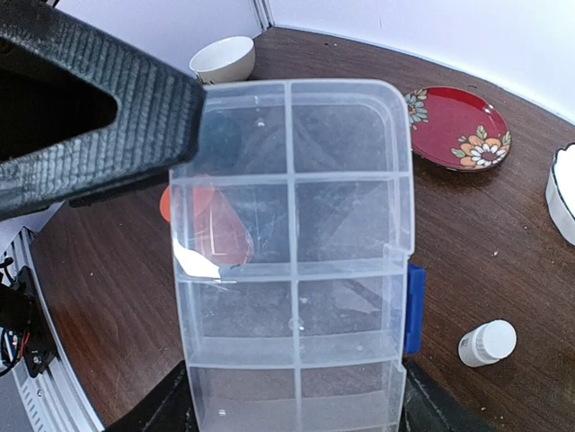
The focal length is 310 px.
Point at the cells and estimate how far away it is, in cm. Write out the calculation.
Position in the image: (346, 202)
Endpoints: (173, 255), (410, 255)
Apparent size = 410 - 173 = 237 px
True size: about 6.5 cm
Depth = focal length * true size / apparent size = 310 * 6.5 / 237 = 8.5 cm
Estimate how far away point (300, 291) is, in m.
0.079
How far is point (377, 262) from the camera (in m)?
0.078
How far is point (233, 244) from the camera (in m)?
0.080
